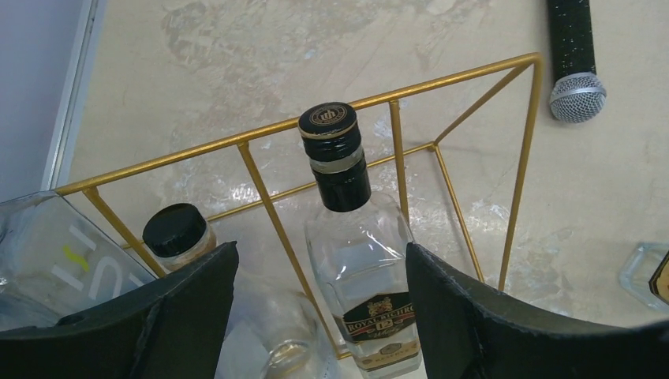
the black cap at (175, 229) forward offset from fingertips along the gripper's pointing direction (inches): 0.6
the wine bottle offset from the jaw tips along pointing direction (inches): 1.3
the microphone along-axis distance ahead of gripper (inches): 8.9
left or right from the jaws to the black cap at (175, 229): left
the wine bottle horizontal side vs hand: right
